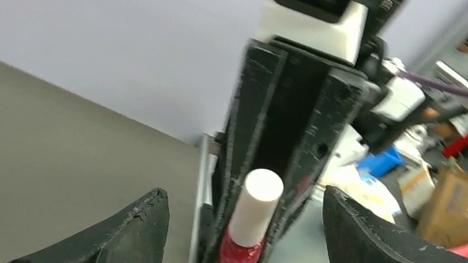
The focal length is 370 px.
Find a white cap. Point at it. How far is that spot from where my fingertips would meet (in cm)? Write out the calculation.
Where the fingertips would meet: at (243, 195), depth ≈ 14.9 cm
White cap: at (262, 187), depth ≈ 14.3 cm
Ahead = object depth - fingertip depth = 14.3 - 14.9 = -0.6 cm
Right of the fingertips ≈ 0.7 cm
Down from the fingertips ≈ -0.4 cm
Distance = √(ahead² + right² + down²) = √((-0.6)² + 0.7² + (-0.4)²) = 1.0 cm
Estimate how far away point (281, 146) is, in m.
0.227
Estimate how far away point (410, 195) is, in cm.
306.2
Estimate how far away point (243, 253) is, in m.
0.173
